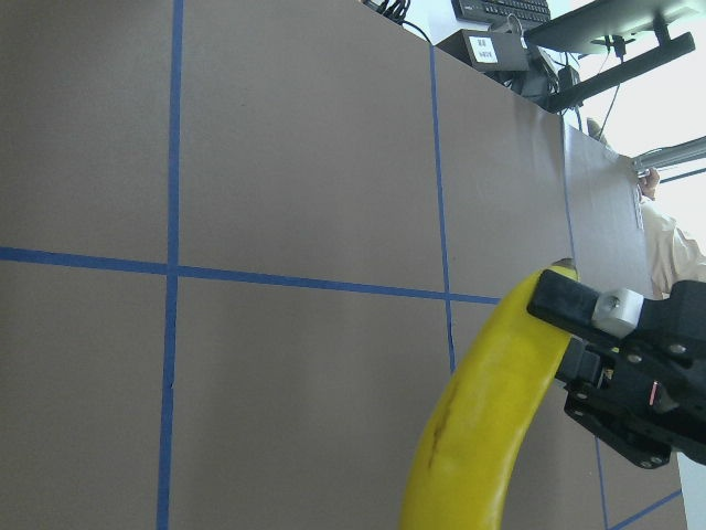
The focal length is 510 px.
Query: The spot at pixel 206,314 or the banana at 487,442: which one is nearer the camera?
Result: banana at 487,442
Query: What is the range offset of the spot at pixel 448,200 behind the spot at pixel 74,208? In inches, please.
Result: 13.4
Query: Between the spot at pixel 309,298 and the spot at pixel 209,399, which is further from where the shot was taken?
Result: spot at pixel 309,298
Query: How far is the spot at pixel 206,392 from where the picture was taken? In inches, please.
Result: 18.4
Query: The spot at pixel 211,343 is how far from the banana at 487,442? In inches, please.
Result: 11.4
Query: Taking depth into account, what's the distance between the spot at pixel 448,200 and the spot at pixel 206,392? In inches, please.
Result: 17.9
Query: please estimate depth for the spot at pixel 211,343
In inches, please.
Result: 18.9
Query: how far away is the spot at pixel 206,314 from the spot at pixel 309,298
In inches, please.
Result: 4.8
